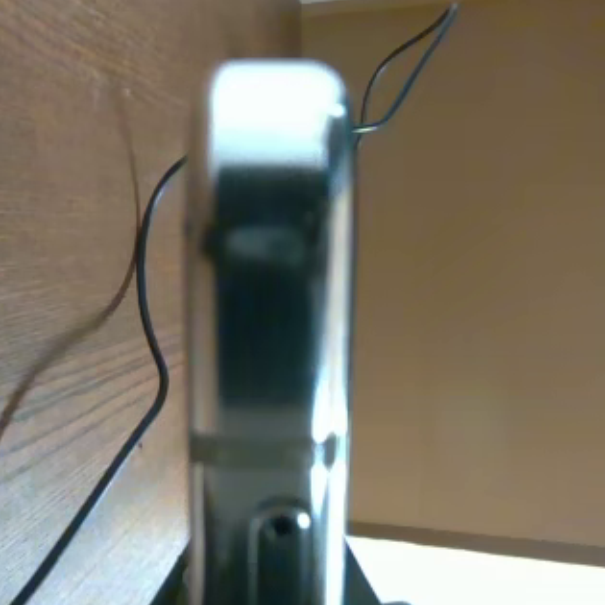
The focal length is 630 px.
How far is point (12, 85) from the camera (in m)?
0.24
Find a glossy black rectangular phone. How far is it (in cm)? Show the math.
Position in the image: (269, 314)
Endpoints: (191, 358), (348, 358)
Size in pixels = 348 - 191 = 157 px
True size: about 1.5 cm
Distance from the camera = focal length * true size / size in pixels = 630 * 1.5 / 157 = 6.0 cm
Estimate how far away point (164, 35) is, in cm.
39.6
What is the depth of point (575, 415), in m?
0.92
